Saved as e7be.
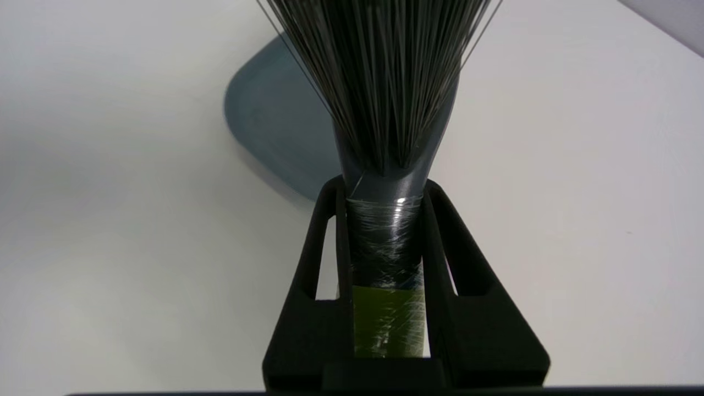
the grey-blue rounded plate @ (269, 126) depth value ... 26.6 cm
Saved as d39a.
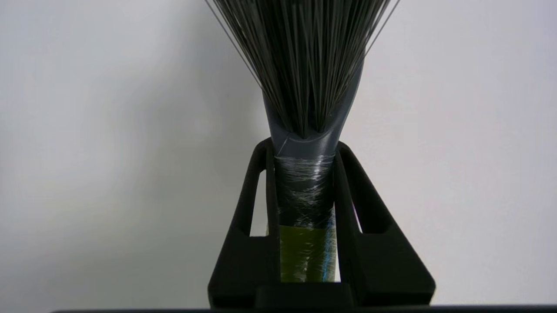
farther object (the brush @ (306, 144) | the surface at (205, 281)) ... The surface at (205, 281)
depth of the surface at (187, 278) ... 19.7 cm
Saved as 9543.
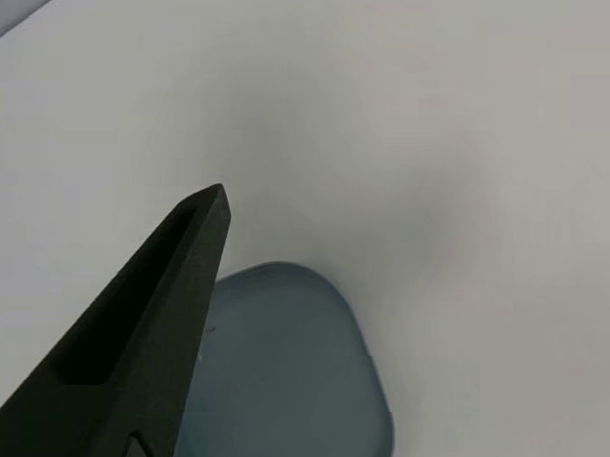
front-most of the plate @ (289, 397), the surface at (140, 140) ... The plate @ (289, 397)
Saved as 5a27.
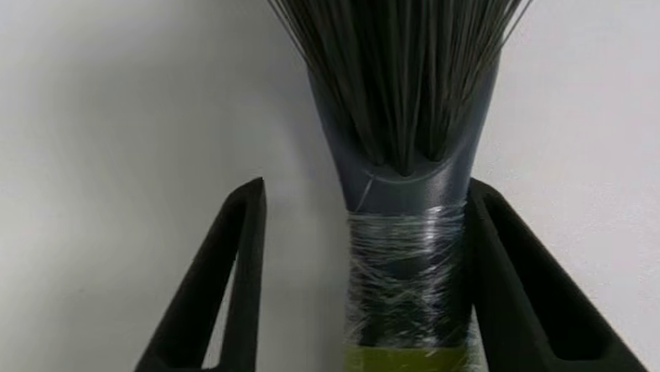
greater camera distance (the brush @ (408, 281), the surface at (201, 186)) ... The surface at (201, 186)
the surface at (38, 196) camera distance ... 13.9 cm
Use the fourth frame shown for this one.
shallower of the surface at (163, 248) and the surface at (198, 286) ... The surface at (198, 286)
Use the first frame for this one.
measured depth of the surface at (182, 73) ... 27.4 cm
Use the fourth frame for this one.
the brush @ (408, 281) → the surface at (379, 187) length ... 2.0 cm
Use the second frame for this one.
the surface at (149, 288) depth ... 19.4 cm
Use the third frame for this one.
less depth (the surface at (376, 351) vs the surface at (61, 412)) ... The surface at (61, 412)
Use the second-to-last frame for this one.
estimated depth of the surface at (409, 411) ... 29.7 cm
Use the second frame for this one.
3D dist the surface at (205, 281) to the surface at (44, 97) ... 19.5 cm
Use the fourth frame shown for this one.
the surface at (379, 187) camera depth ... 11.1 cm
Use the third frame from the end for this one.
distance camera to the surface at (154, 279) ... 19.5 cm
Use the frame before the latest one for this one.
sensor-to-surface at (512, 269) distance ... 27.4 cm
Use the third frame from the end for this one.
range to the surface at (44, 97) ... 22.4 cm
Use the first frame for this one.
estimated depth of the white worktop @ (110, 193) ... 24.3 cm
